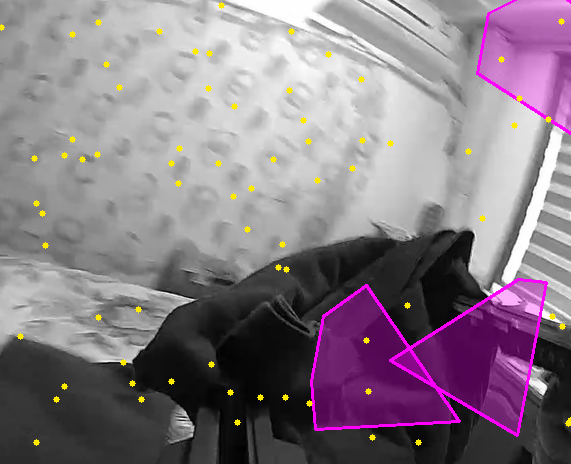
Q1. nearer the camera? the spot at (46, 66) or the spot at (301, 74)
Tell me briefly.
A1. the spot at (46, 66)

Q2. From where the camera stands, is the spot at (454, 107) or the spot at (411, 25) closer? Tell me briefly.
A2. The closer one is the spot at (411, 25).

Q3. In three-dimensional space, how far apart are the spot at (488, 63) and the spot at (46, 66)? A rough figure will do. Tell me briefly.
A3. It's about 7 ft.

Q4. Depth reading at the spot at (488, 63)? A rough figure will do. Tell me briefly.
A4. Depth: 6 ft.

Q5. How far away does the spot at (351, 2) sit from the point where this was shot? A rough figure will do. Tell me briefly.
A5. Maybe 6 ft.

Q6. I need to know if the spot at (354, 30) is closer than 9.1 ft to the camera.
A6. Yes

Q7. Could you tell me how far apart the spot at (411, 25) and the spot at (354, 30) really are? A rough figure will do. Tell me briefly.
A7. Around 1 ft, point to point.

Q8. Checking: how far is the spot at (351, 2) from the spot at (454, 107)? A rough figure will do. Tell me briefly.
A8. It's about 3 ft.

